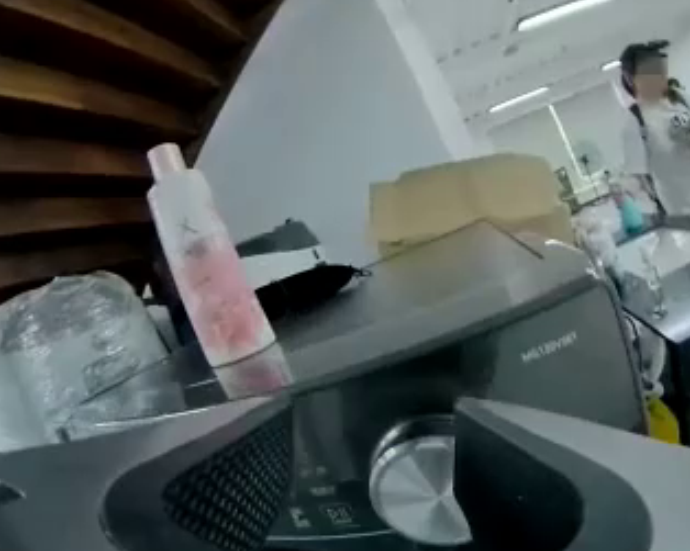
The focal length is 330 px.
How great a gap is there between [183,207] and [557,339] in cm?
29.8

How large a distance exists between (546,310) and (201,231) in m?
0.273

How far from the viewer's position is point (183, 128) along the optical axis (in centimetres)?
148.2

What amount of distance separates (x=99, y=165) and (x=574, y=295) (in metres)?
1.669

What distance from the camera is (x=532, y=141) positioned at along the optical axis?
5023 mm

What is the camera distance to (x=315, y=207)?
159.7 centimetres

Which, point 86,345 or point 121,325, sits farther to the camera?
point 121,325

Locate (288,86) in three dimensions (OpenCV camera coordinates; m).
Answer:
(-0.298, -0.930, 1.485)

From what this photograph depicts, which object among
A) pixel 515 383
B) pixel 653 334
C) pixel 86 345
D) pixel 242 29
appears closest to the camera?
pixel 515 383

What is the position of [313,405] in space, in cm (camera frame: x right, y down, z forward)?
(-1.6, 6.4, 16.1)

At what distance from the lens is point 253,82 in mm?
1511

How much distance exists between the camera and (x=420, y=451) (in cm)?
13.2

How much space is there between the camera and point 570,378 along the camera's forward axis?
12.7cm

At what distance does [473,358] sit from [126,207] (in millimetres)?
1878

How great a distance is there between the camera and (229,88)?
60.07 inches

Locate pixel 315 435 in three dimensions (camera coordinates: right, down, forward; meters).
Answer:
(-0.016, 0.081, 0.162)

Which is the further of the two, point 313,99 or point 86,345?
point 313,99

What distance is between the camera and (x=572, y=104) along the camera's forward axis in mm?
4565

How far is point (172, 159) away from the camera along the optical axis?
0.957ft

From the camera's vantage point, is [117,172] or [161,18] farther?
[117,172]

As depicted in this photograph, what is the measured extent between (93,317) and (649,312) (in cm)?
122.6

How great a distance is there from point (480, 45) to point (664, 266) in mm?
3738

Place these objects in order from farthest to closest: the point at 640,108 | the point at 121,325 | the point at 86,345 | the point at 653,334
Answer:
the point at 640,108 > the point at 121,325 > the point at 86,345 > the point at 653,334
